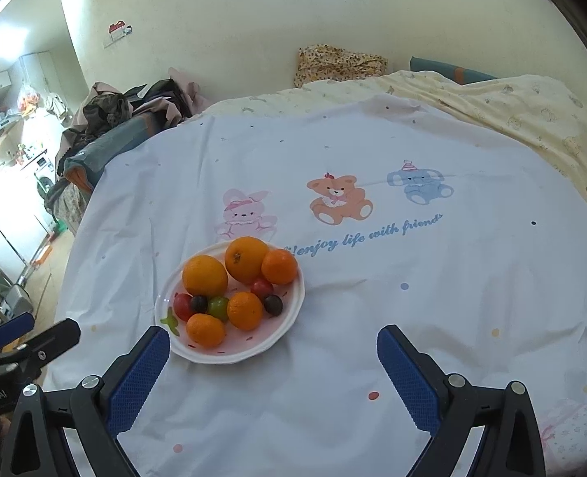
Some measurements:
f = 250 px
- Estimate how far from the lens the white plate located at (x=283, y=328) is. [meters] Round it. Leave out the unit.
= 0.25
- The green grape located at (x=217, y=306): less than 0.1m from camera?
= Nope
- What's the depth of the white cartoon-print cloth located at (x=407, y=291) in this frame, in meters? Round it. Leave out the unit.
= 0.28
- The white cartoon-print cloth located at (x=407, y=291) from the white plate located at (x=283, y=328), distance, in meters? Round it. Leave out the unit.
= 0.15
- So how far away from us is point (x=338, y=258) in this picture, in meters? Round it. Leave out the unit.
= 0.34
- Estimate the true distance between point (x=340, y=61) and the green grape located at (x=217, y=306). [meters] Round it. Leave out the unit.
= 1.61
